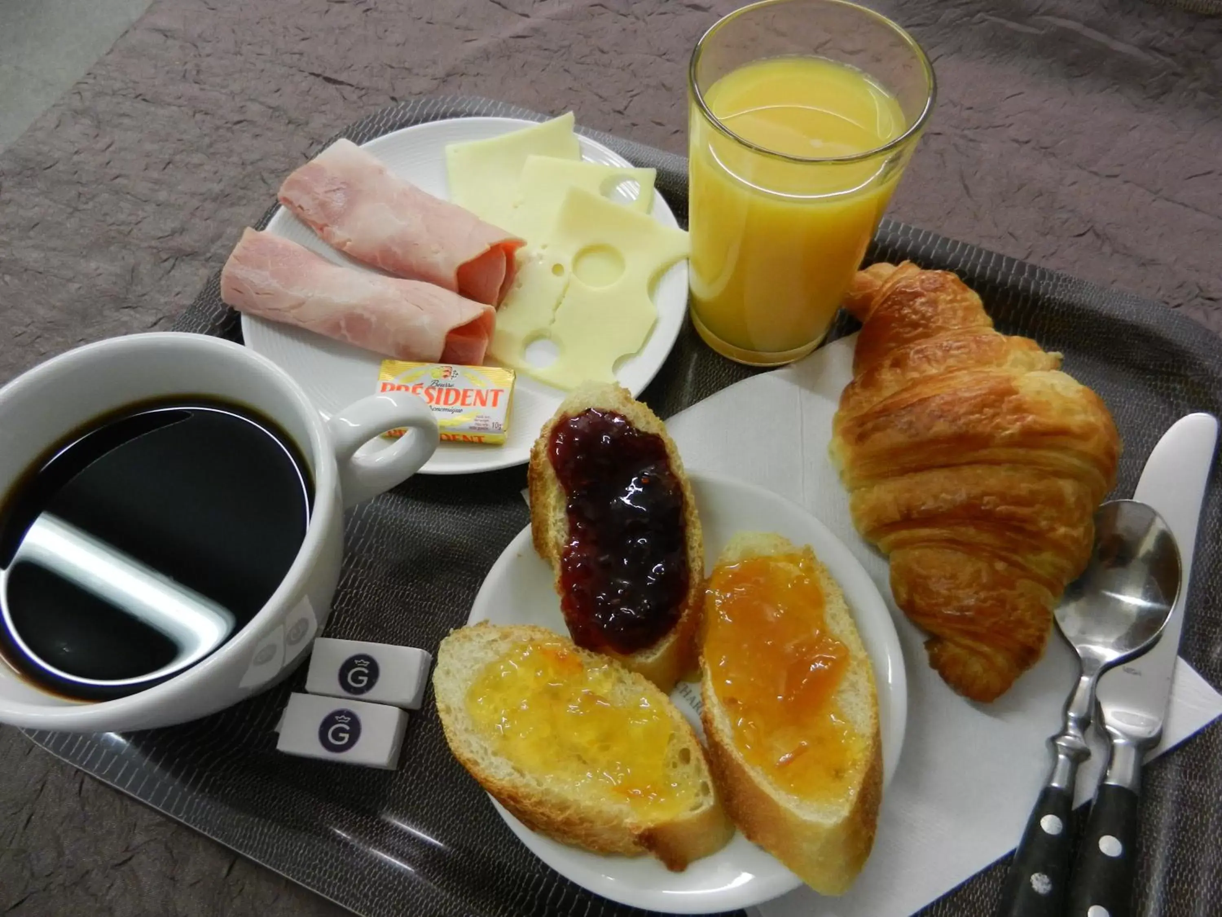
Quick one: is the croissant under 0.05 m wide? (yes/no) no
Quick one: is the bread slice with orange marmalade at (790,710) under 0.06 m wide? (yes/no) yes
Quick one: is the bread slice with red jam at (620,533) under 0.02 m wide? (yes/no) no
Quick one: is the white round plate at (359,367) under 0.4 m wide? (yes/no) yes
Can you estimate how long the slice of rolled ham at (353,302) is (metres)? 0.099 m
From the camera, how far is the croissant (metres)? 0.315 m
